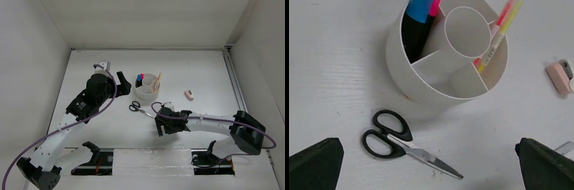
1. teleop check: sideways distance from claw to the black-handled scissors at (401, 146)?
left 4.8cm
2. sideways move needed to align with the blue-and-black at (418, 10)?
left 2.0cm
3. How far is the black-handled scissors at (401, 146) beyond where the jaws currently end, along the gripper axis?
13.4cm
